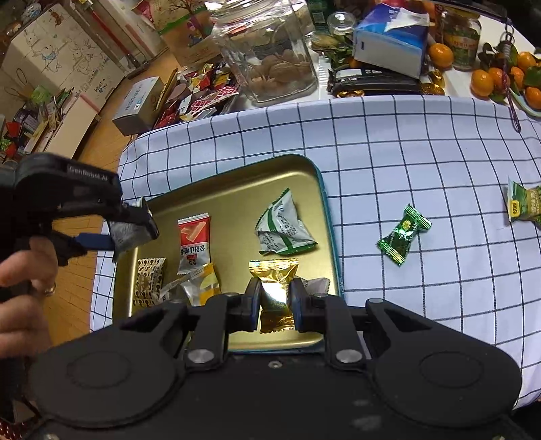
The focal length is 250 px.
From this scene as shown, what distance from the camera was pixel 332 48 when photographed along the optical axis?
33.7cm

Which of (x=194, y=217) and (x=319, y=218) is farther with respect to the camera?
(x=194, y=217)

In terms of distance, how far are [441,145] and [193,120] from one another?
0.344m

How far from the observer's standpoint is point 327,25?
1.122 ft

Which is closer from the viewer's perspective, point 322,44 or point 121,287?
point 121,287

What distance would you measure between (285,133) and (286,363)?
0.981 feet

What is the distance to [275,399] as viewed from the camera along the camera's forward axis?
43 mm

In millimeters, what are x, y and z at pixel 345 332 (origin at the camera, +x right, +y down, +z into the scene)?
(20, 32, 67)

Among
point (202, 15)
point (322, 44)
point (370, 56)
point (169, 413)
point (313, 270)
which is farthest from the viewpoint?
point (202, 15)

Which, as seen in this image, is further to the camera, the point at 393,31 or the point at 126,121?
the point at 126,121

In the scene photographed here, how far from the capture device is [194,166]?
0.345 metres

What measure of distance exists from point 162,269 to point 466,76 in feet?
1.887

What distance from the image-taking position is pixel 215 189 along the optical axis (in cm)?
33.3

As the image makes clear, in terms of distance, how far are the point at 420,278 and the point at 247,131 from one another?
0.905ft

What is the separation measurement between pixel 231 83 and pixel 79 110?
1845 mm

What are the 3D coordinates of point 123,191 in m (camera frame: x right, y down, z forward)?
(-0.271, -0.056, 0.388)

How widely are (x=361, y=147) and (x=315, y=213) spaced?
0.105 metres

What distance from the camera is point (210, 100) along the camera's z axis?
14.74 inches

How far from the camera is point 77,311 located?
82.9 cm

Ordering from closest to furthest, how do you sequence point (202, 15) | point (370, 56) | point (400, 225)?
point (400, 225) < point (370, 56) < point (202, 15)

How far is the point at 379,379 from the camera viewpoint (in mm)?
45

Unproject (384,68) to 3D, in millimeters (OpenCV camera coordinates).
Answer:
(163, -234, 305)

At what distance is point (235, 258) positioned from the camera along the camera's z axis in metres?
0.293
